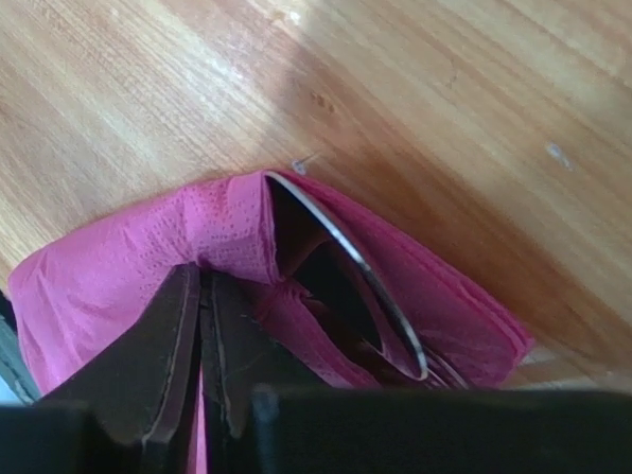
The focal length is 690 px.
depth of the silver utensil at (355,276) 12 cm
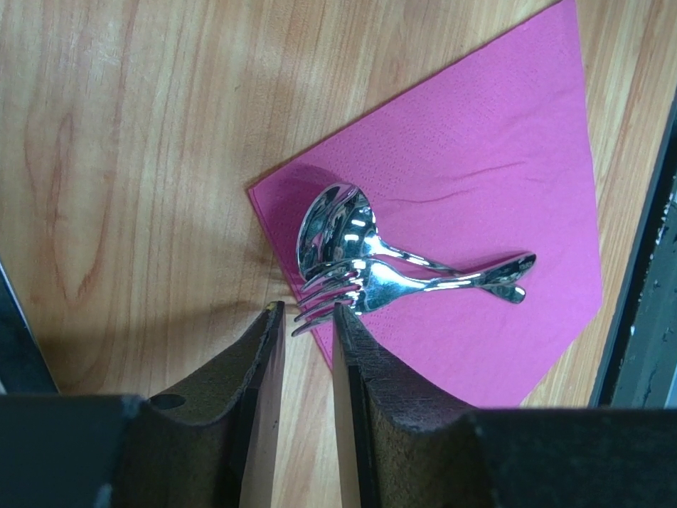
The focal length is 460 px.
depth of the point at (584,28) 25 cm
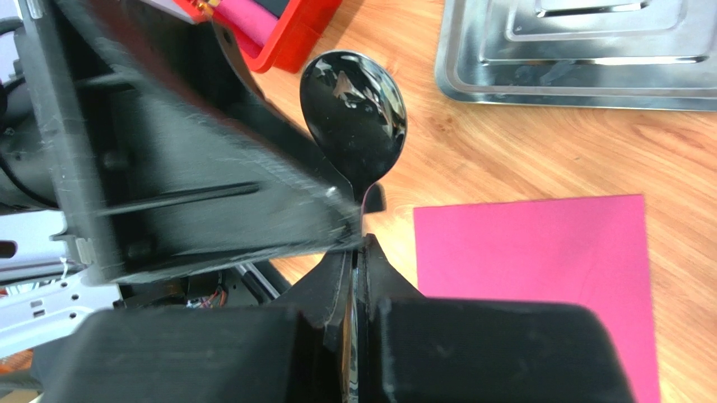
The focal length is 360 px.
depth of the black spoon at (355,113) 11 cm
